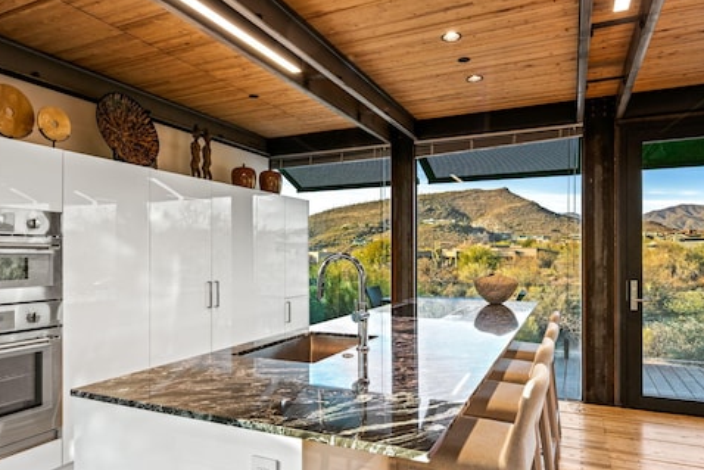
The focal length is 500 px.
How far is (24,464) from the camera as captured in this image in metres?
2.72

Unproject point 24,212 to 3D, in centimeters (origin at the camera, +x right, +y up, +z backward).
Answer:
(-180, 12, -278)

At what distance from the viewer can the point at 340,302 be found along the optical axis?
582 cm

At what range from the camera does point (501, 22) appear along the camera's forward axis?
2.99 metres

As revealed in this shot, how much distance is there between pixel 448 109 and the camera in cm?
483

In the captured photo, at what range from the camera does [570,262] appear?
4698mm

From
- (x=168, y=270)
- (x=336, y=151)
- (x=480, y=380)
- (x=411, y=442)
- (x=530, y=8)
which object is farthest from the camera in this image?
(x=336, y=151)

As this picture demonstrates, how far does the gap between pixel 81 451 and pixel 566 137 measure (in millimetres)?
4552

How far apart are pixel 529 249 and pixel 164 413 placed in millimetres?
4202

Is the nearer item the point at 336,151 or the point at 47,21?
the point at 47,21

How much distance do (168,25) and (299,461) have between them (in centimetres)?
273

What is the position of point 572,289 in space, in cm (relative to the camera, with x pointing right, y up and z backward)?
(207, -52, -467)

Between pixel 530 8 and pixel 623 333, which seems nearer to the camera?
pixel 530 8

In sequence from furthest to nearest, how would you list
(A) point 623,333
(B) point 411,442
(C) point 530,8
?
(A) point 623,333
(C) point 530,8
(B) point 411,442

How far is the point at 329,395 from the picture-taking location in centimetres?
146

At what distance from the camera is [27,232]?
2.79m

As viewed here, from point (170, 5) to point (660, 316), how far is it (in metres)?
4.43

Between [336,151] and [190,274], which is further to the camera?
[336,151]

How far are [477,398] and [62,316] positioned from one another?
2413 millimetres

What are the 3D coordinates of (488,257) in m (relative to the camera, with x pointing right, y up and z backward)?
(1.39, -0.23, -5.09)

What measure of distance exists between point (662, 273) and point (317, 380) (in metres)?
3.94

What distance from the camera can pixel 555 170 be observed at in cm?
480

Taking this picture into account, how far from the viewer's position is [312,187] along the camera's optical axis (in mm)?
5852
